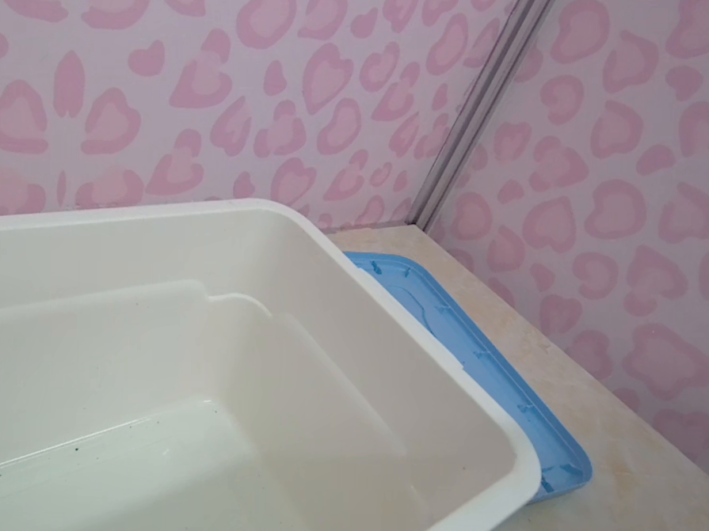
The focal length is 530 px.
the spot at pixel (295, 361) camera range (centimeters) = 37.7
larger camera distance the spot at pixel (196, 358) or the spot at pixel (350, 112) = spot at pixel (350, 112)
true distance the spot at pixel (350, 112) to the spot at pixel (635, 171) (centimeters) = 36.1
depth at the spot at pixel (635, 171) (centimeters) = 76.8
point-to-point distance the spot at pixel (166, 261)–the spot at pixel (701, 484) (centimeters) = 62.7
